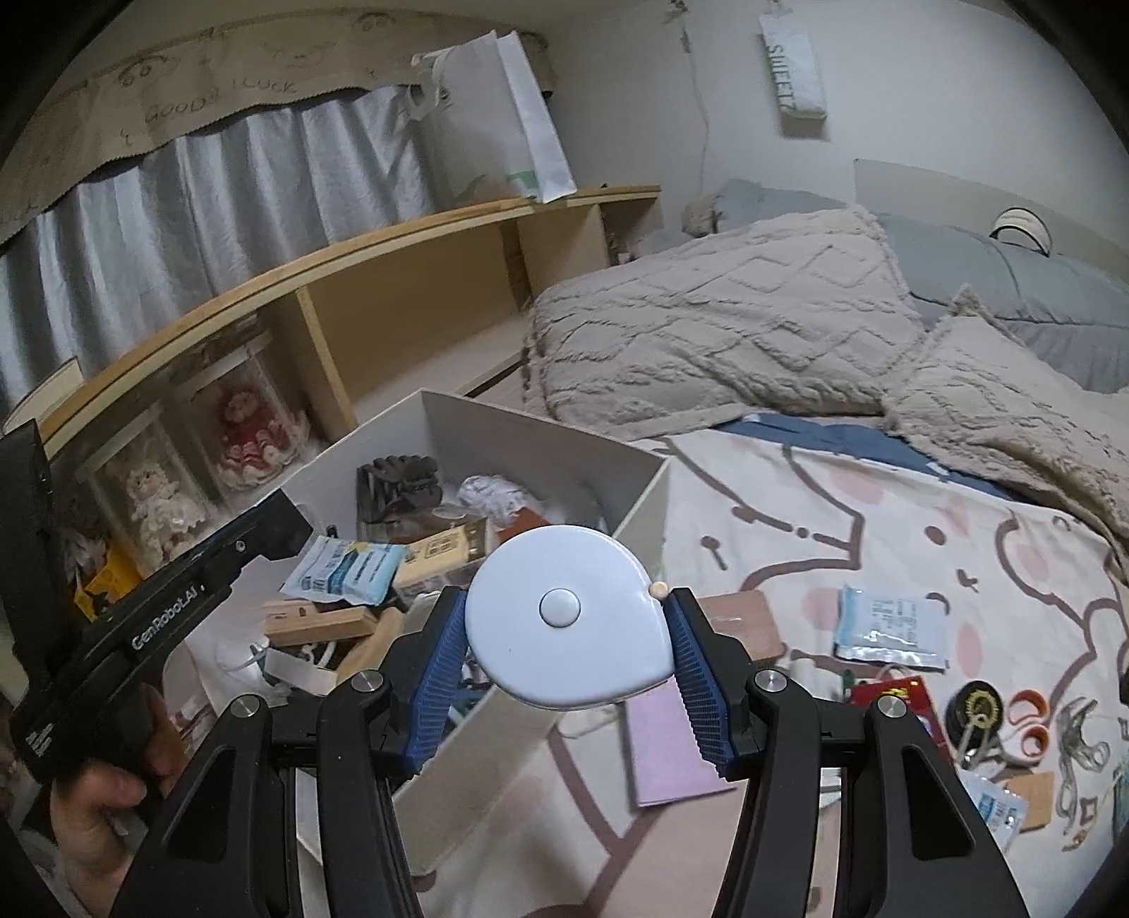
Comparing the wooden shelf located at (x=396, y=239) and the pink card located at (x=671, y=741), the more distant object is the wooden shelf.
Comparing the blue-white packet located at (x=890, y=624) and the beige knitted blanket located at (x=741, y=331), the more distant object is the beige knitted blanket.
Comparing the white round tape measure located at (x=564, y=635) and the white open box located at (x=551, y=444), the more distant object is the white open box.
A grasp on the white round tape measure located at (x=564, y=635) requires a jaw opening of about 4.9 cm.
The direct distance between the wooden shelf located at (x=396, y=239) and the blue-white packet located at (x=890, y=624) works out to 71.2 cm.
